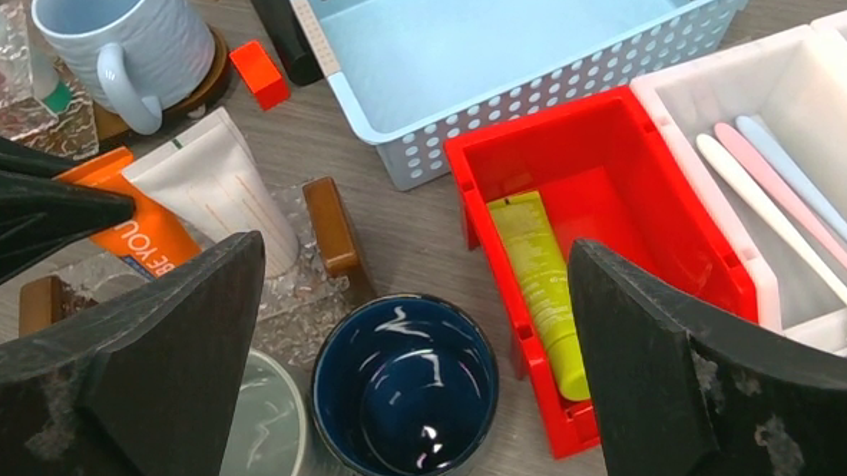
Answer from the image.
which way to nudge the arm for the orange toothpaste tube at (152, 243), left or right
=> Left.
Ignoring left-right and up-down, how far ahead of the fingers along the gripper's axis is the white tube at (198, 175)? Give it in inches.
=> 3.7 inches.
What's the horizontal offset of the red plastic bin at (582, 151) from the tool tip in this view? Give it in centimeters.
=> Right: 10.7 centimeters.
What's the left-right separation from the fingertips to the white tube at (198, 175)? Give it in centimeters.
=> Left: 9.7 centimeters.
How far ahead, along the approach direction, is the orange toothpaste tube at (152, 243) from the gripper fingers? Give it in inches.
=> 3.5 inches.
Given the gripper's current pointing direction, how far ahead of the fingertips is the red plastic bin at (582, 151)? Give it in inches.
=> 7.6 inches.
